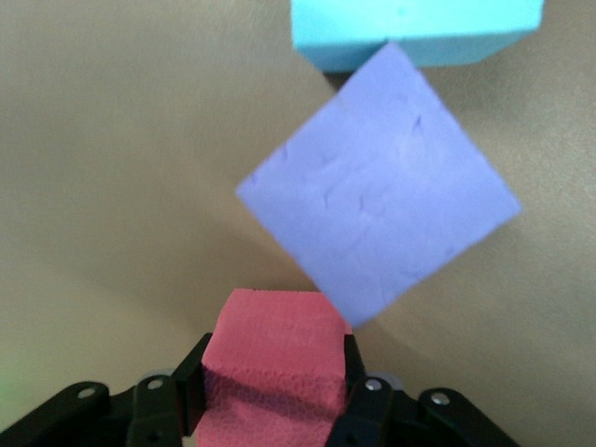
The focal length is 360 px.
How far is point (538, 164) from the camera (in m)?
0.147
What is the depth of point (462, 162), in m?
0.098
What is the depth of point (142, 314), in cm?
20.6
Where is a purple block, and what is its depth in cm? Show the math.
Pixel: (379, 191)
Opposite edges: (296, 259), (457, 124)
Span in the image = sqrt((457 - 296)^2 + (259 - 124)^2) = 210 px
True span ≈ 6.0 cm
Distance = focal length * true span / span in the image = 360 * 6.0 / 210 = 10.3 cm
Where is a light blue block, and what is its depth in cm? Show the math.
Pixel: (336, 33)
Opposite edges: (292, 36), (525, 36)
Span in the image = 525 - 292 = 233 px
True span ≈ 6.5 cm
Distance = focal length * true span / span in the image = 360 * 6.5 / 233 = 10.0 cm
